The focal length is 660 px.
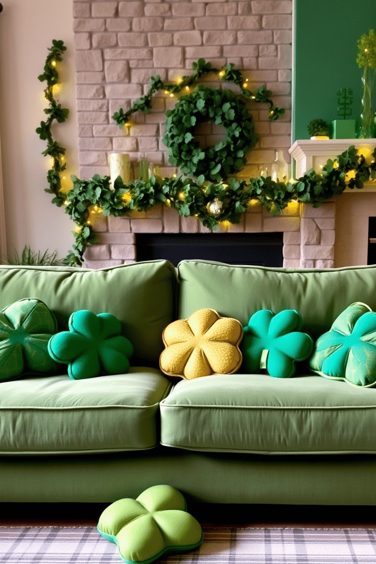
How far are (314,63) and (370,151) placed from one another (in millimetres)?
694

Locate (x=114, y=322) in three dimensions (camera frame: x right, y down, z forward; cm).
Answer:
(-28, 15, 251)

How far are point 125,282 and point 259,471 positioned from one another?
956 mm

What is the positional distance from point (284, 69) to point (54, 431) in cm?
318

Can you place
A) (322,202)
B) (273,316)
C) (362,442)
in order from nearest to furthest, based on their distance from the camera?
(362,442), (273,316), (322,202)

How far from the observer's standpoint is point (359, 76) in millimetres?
4195

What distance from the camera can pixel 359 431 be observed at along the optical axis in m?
1.99

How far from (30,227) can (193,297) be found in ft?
8.46

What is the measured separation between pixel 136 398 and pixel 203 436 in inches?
9.6

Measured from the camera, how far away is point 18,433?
2076 mm

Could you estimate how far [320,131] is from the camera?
4165 millimetres

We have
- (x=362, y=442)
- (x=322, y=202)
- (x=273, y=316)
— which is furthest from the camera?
(x=322, y=202)

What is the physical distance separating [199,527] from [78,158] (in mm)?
3258

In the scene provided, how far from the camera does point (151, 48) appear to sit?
443 centimetres

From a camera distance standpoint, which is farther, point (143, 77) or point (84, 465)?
point (143, 77)

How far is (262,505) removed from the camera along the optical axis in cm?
228

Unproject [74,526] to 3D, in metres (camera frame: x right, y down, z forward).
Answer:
(-0.37, 0.80, 2.14)

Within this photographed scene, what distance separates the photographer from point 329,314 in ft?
8.36

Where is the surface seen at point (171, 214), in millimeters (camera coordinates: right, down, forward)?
(-112, -445, 4416)

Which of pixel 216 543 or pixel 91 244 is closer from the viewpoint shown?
pixel 216 543

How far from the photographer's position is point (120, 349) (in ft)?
8.13

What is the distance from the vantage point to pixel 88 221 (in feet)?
14.7
